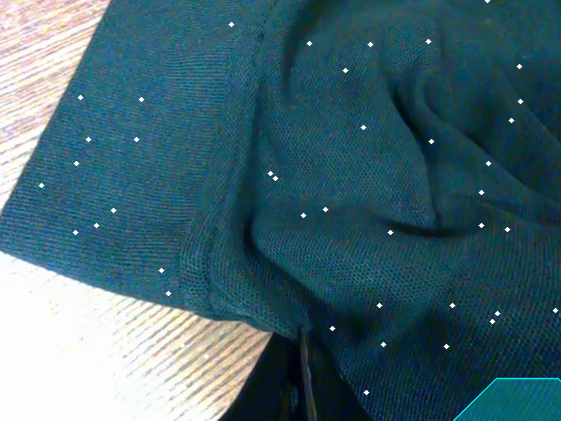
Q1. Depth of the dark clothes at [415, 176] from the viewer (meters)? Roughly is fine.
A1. Approximately 0.12 meters

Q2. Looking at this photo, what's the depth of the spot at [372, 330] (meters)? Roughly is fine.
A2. Approximately 0.10 meters

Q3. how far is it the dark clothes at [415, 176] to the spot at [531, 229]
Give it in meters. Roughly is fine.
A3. Approximately 0.04 meters

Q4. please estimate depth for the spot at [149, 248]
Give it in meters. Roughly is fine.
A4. Approximately 0.11 meters

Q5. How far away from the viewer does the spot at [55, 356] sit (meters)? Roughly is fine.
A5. Approximately 0.11 meters

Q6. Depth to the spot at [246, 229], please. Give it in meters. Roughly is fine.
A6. Approximately 0.11 meters

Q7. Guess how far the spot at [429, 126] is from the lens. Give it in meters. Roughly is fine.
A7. Approximately 0.12 meters

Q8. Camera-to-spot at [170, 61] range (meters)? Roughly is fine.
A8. Approximately 0.13 meters

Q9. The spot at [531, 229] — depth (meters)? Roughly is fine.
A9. Approximately 0.11 meters

